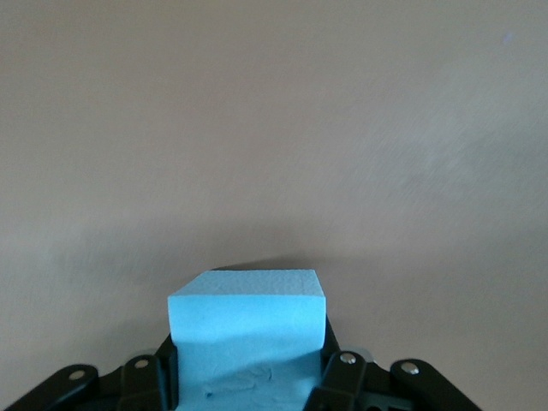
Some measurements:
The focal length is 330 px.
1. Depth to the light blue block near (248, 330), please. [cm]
12.0 cm
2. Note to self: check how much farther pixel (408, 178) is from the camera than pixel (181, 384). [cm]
5.8 cm
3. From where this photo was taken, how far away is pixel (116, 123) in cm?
18.9 cm
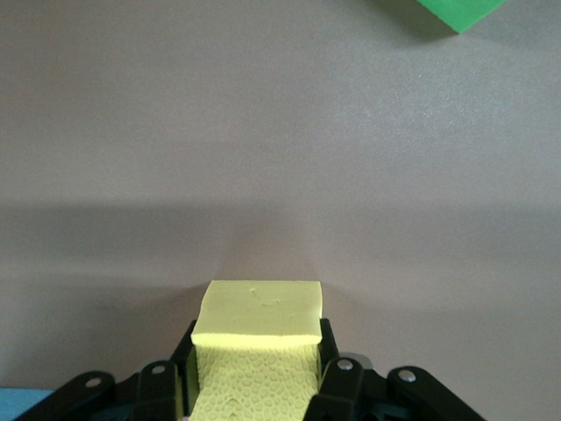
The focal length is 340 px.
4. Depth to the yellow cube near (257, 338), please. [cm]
12.7 cm
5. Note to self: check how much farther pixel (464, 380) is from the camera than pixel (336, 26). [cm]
2.8 cm
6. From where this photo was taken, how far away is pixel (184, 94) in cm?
17.4 cm
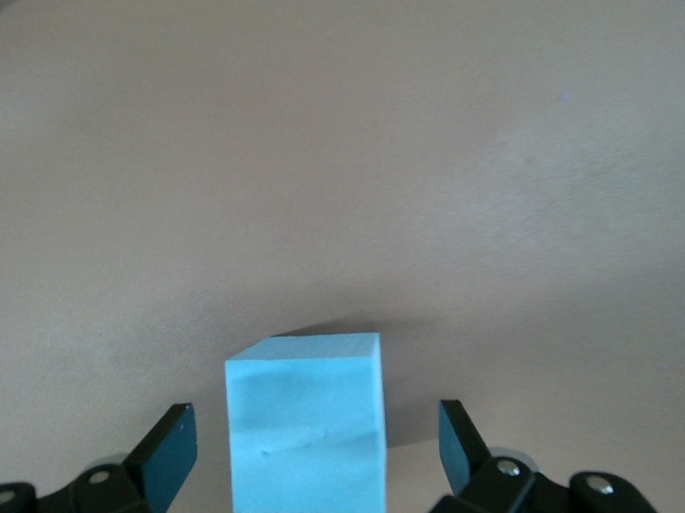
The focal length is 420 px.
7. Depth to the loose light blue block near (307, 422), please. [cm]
15.6 cm
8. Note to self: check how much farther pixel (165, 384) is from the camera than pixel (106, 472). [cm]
12.3 cm
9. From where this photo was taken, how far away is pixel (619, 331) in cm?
20.2 cm
